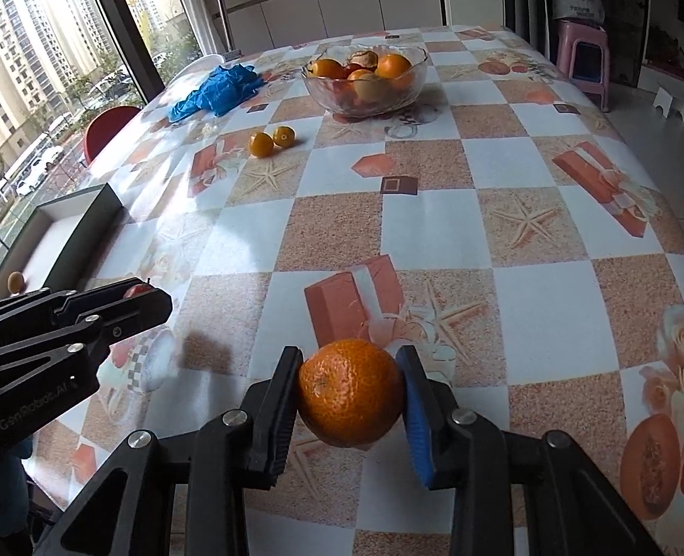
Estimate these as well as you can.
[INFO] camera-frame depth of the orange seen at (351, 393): 8.9 centimeters
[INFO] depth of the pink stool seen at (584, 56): 95.5 centimeters
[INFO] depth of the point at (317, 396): 9.2 centimeters
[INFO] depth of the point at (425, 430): 7.4 centimeters
